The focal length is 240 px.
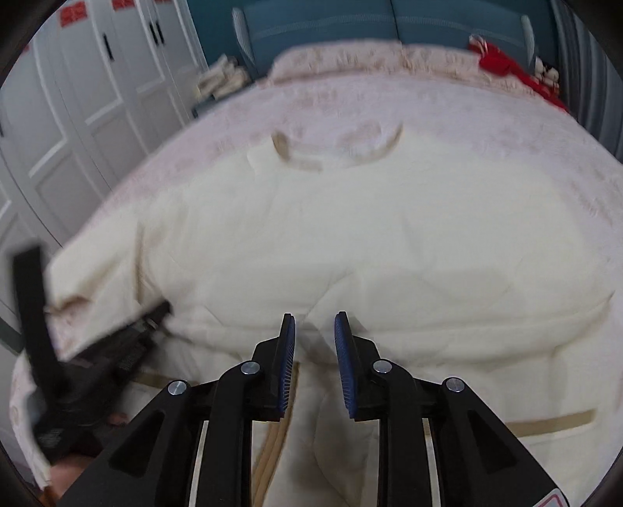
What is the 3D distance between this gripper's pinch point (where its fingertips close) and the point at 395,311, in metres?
0.05

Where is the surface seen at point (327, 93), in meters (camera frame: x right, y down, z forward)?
(0.042, -0.480, 0.570)

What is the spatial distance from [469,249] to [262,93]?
973mm

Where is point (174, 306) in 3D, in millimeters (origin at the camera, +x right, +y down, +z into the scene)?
(-116, 37, 177)

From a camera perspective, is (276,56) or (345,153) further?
(276,56)

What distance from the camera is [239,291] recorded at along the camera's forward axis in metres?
0.17

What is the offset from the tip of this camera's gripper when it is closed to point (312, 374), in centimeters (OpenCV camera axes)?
(-0.2, 3.1, 0.6)

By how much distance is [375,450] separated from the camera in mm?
96

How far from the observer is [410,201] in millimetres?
196

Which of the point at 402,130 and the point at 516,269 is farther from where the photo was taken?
the point at 402,130

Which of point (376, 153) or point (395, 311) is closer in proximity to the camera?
point (395, 311)

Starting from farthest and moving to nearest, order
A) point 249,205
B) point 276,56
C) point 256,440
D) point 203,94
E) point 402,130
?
point 203,94
point 276,56
point 402,130
point 249,205
point 256,440

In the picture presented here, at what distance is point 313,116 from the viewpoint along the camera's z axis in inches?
17.24

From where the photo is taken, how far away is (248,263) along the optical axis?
0.18 metres

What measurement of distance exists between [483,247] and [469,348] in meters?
0.09

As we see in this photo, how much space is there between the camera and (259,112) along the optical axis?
1.815ft

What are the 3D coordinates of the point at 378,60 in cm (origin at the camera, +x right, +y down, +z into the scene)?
(28.9, -88.6, 76.0)

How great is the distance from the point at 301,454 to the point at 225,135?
575 mm

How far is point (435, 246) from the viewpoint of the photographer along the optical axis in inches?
6.46

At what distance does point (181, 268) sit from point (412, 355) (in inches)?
7.81

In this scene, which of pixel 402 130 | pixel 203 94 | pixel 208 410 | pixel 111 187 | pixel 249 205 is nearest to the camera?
pixel 208 410

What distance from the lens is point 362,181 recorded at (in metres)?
0.22

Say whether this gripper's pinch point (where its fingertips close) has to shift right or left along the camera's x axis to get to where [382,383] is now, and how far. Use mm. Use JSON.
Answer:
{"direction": "right", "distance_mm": 22}

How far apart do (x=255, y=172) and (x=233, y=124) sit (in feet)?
1.24

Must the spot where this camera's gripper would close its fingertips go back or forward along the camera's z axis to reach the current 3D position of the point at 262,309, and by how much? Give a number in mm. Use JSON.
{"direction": "forward", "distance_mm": 27}

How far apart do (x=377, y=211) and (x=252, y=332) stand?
13.4 centimetres

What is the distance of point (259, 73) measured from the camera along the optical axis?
3.808 ft
